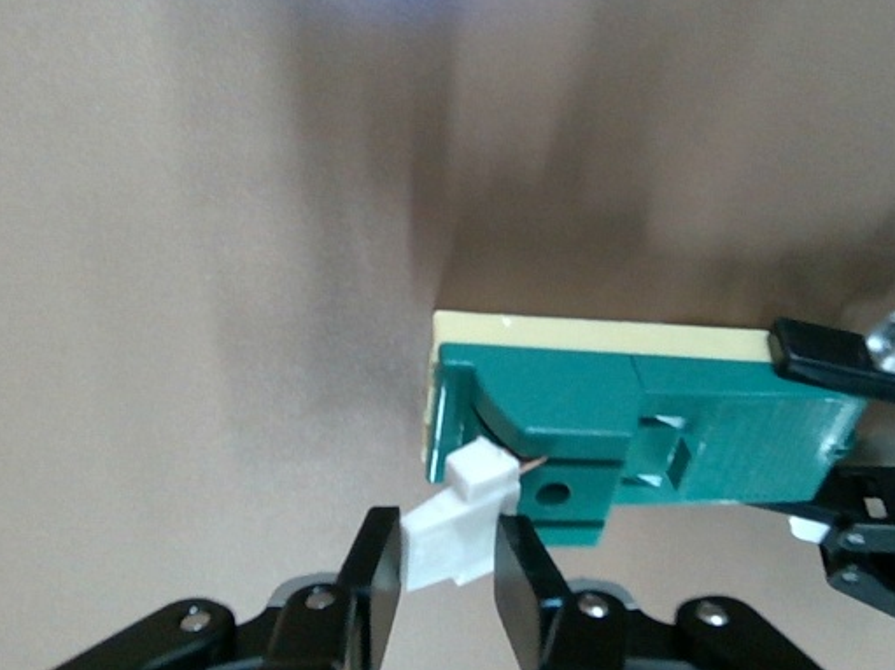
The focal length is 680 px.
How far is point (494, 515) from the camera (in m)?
0.16
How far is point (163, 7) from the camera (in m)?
0.14
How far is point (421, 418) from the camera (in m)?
0.21
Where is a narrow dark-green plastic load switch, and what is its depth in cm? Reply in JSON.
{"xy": [643, 411], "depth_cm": 17.4}
